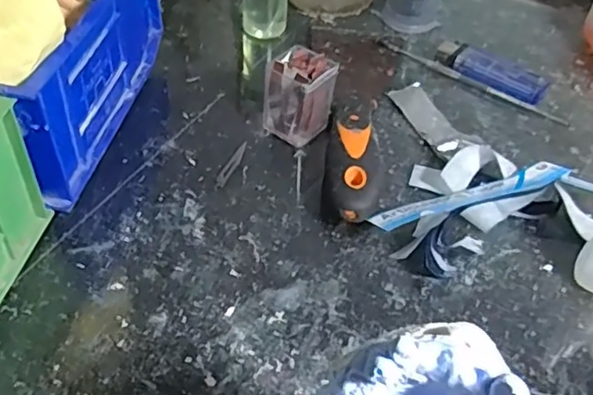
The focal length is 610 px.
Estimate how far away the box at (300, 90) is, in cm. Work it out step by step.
Endpoints: (297, 45), (297, 148)
Real span ~ 6.6 cm
Span in pixels = 148 - 45 = 103 px
Distance from the camera = focal length * real span / span in pixels = 610 * 6.6 / 103 = 39.1 cm
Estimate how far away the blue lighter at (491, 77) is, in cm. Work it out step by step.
Endpoints: (438, 47), (545, 93)
Real span ~ 8.6 cm
Span in pixels = sqrt((545 - 438)**2 + (93 - 47)**2) = 116 px
Distance from the camera = focal length * real span / span in pixels = 610 * 8.6 / 116 = 45.2 cm
